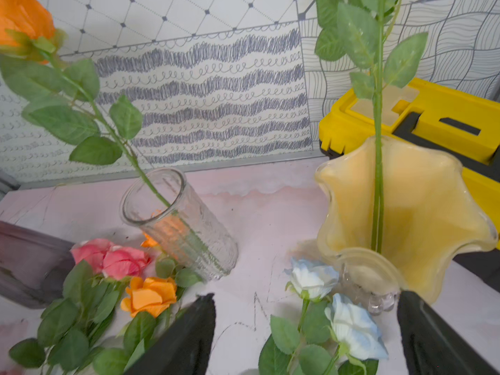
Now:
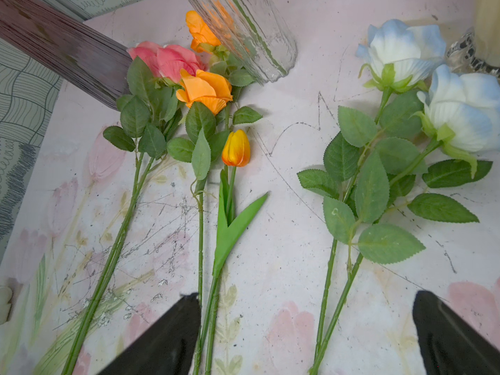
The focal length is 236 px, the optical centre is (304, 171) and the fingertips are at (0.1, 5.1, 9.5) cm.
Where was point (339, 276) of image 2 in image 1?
out of view
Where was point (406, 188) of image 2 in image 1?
out of view
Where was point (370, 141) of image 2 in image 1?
[295, 349]
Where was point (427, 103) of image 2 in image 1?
[332, 318]
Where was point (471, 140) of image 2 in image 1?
[360, 353]
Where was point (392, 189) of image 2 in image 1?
out of view
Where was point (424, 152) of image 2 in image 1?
[333, 359]
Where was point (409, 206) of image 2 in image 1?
out of view
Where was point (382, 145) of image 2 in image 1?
[304, 353]
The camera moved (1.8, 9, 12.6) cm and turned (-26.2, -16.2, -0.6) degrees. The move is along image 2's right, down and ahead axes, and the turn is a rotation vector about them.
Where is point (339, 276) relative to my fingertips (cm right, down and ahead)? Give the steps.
In image 1: out of view, so can't triangulate
Depth ≈ 24.8 cm
Right of the camera ≈ 3.7 cm
Down from the camera ≈ 10.4 cm
Offset = (right, down, depth) − fingertips = (3.7, 10.4, 24.8) − (0.1, 5.1, 9.5) = (3.6, 5.3, 15.3) cm
If I closed now, would that point be between the fingertips? no
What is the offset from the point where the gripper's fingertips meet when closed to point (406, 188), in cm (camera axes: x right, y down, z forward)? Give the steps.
In image 1: out of view, so can't triangulate
Depth ≈ 23.2 cm
Right of the camera ≈ 10.1 cm
Down from the camera ≈ 1.5 cm
Offset = (right, down, depth) − fingertips = (10.1, 1.5, 23.2) − (0.1, 5.1, 9.5) = (10.0, -3.6, 13.7) cm
If I closed now, would that point be between the fingertips? no
